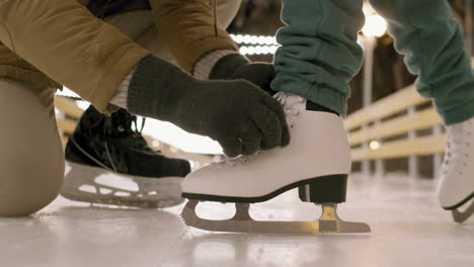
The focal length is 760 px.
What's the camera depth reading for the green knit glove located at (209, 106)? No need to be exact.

97 cm.

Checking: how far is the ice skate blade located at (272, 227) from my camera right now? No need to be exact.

105 cm.

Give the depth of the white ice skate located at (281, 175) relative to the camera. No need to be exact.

103 cm.

